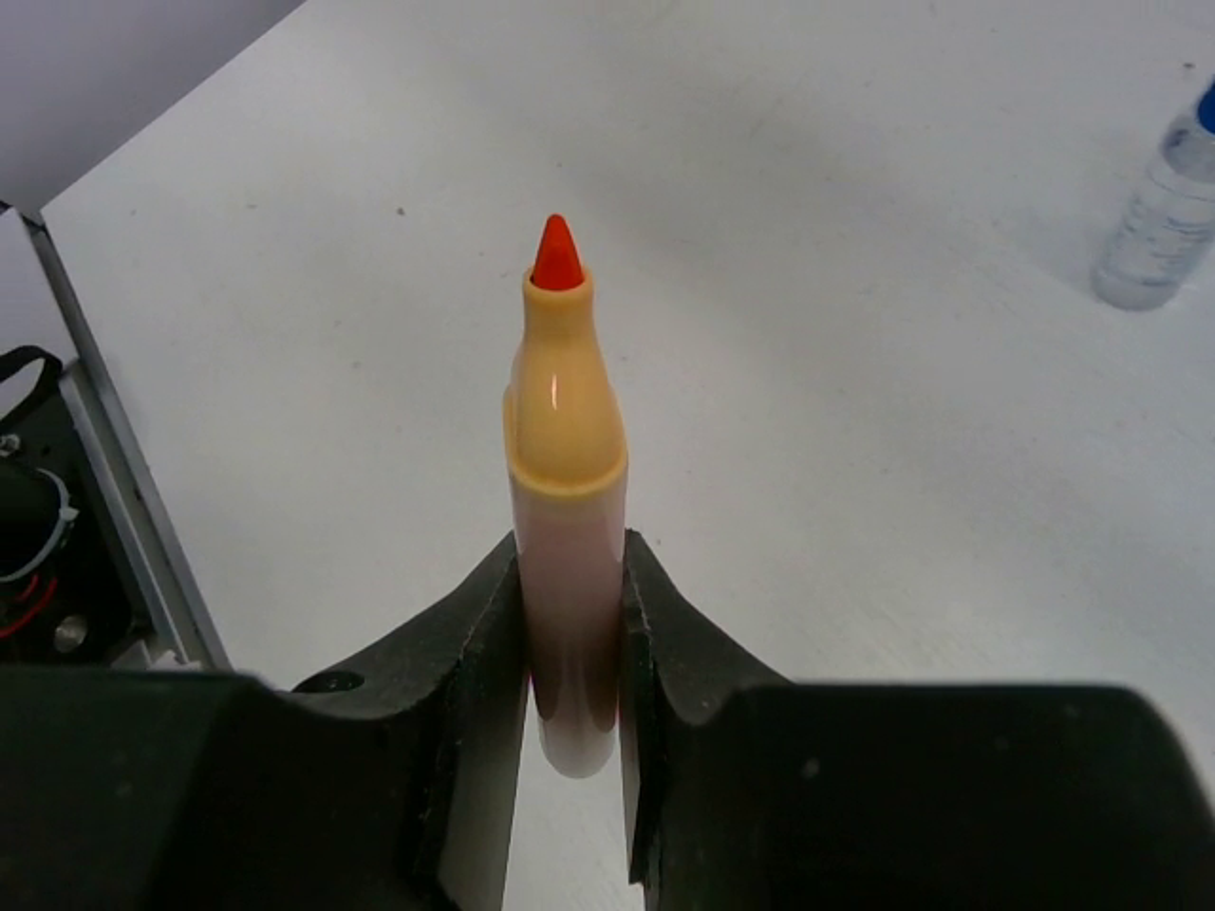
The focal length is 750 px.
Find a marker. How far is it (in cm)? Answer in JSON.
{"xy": [562, 427], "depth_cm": 8.4}
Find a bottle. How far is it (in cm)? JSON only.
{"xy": [1162, 238], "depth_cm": 26.9}
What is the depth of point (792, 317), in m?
0.349
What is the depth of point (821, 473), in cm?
31.8
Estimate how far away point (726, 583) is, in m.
0.312
